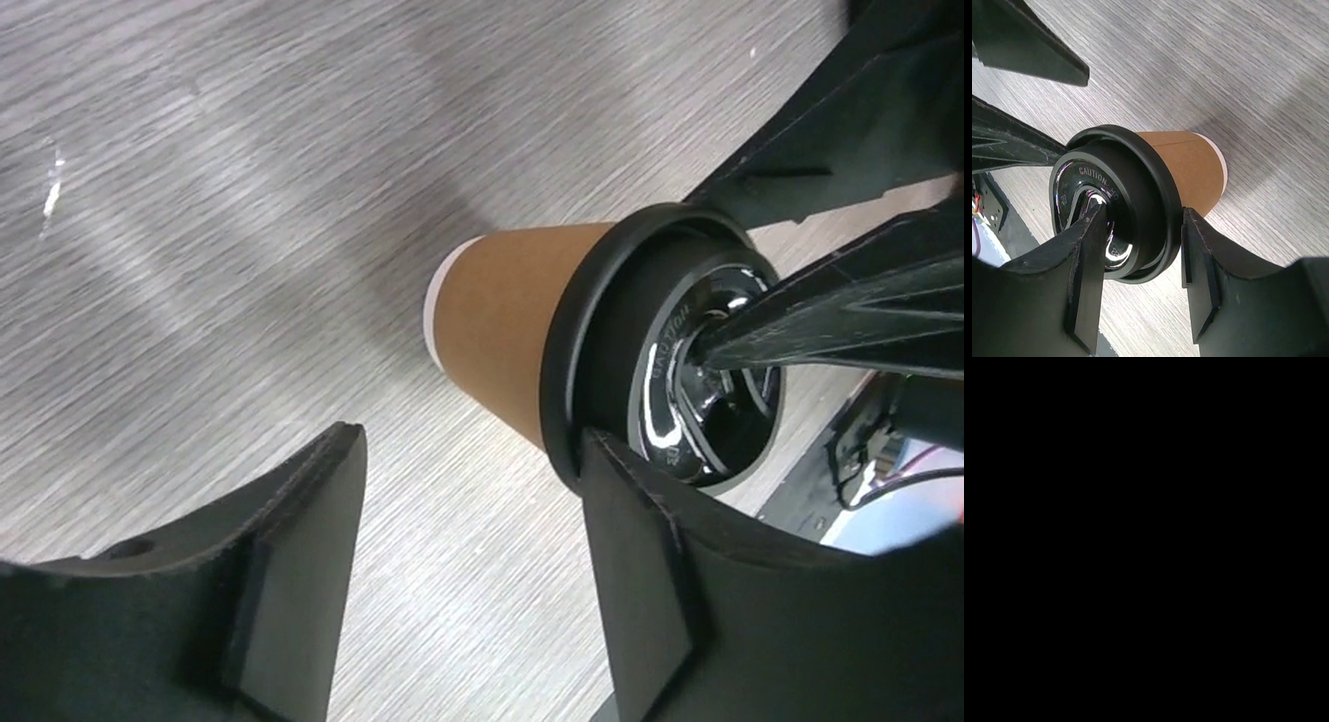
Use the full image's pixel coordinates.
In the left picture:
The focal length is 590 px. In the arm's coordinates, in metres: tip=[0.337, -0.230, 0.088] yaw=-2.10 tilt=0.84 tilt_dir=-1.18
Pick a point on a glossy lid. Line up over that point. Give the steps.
Glossy lid: pixel (659, 395)
Spot straight below the gripper: (353, 372)
Offset right in the picture ≈ 0.038 m
Offset up in the picture ≈ 0.012 m (measured in the arm's xy plane; from this camera angle, the point appears below the landing spot)
Picture right, in the arm's axes = (cos(yaw), sin(yaw)) = (cos(-2.10), sin(-2.10)) = (-0.505, -0.863)
Picture up, in the arm's axes = (-sin(yaw), cos(yaw)) = (0.863, -0.505)
Move = offset right × picture right + offset up × picture up = 0.038 × (-0.505, -0.863) + 0.012 × (0.863, -0.505) = (-0.009, -0.039) m
Target = tip + move = (0.337, -0.230) + (-0.009, -0.039) = (0.328, -0.269) m
Distance to move = √((-0.009)² + (-0.039)²) = 0.040 m
Lined up before moving (within 0.02 m)? 0.040 ≥ 0.02, so no
